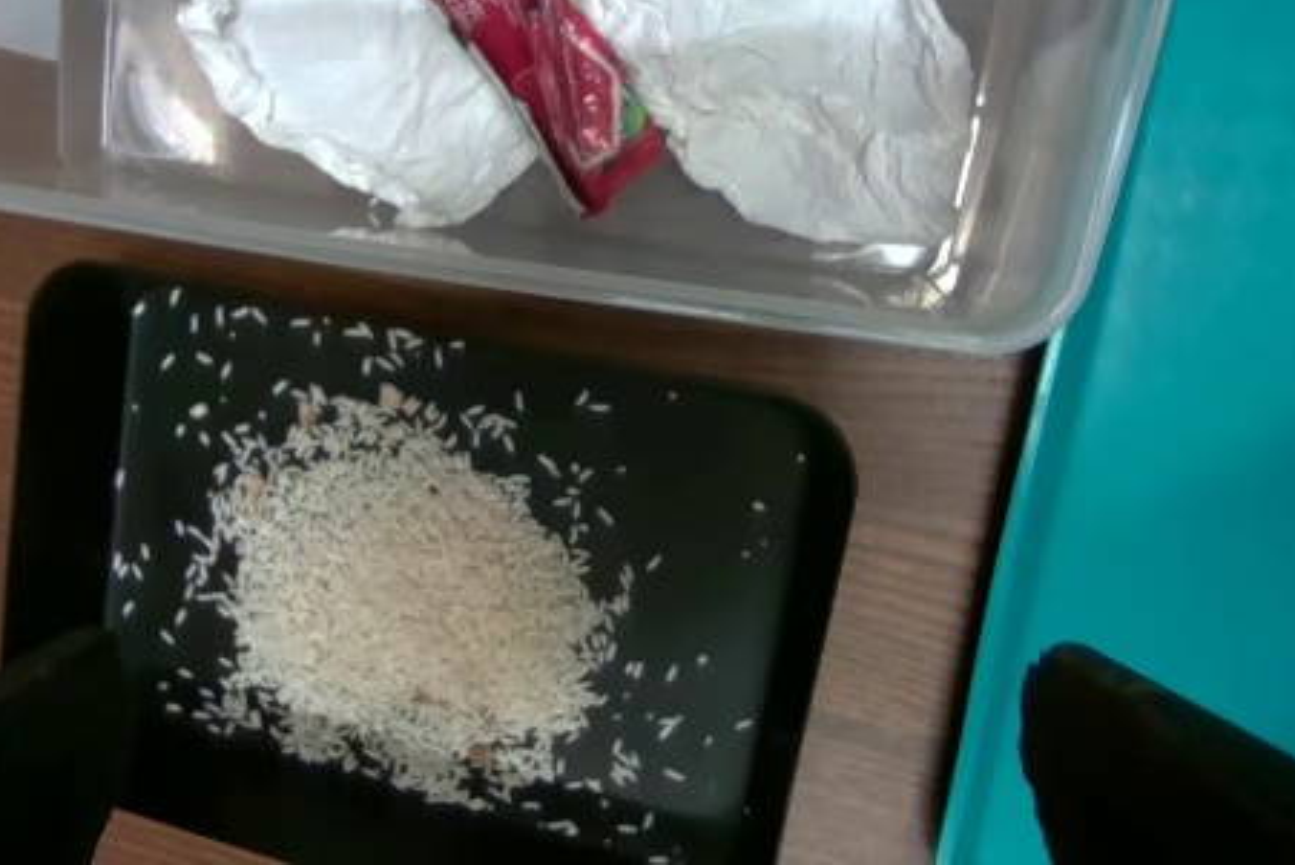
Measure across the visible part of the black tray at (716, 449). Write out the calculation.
Physical size ≈ 27.5 cm
Opposite edges: (15, 527), (810, 684)
Size in pixels = sqrt((810 - 15)^2 + (684 - 527)^2) = 810 px
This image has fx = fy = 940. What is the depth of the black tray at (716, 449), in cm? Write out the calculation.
Depth = focal length * physical size / size in pixels = 940 * 27.5 / 810 = 31.9 cm
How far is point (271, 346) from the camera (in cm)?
33.1
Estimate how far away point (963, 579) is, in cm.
29.3
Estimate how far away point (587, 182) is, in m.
0.262
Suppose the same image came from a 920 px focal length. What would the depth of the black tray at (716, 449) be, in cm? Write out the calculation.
Depth = focal length * physical size / size in pixels = 920 * 27.5 / 810 = 31.2 cm
